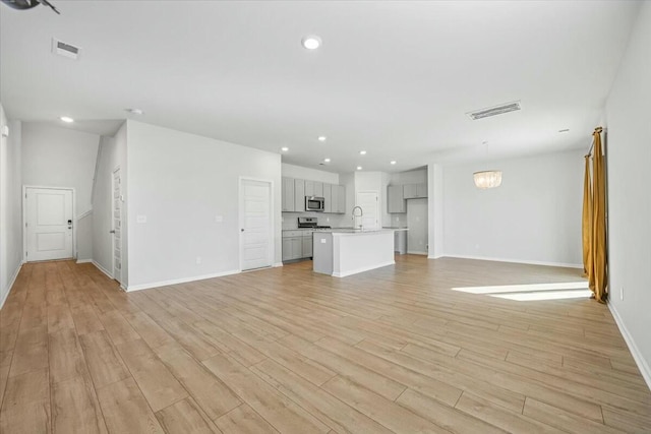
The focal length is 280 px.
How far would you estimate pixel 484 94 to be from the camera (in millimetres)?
3402

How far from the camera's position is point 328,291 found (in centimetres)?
436

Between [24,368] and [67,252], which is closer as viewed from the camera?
[24,368]

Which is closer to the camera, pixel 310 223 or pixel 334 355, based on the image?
pixel 334 355

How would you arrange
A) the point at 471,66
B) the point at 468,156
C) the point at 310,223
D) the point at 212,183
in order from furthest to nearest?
1. the point at 310,223
2. the point at 468,156
3. the point at 212,183
4. the point at 471,66

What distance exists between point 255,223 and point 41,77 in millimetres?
3893

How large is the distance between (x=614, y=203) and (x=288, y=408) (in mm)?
3996

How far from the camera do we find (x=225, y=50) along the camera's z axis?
8.21 ft

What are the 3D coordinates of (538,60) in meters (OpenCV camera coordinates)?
(2.06, -1.52, 2.67)

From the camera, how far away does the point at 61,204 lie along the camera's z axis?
25.6ft

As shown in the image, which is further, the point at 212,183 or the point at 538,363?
the point at 212,183

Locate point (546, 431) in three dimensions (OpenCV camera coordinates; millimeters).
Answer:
(1184, 1149, 1479)

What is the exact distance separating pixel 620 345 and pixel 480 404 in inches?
73.4

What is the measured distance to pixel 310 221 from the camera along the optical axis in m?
8.35

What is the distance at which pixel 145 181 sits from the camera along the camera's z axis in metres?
4.52

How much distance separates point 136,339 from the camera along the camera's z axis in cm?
264

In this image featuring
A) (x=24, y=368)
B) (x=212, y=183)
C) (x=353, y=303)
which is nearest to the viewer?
(x=24, y=368)

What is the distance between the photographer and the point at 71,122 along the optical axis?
4.35 metres

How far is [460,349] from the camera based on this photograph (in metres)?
2.43

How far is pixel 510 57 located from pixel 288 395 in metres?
3.44

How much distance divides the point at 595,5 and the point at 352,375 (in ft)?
10.6

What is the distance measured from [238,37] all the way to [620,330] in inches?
179

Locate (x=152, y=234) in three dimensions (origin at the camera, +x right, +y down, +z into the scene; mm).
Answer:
(-2868, 286, 4570)
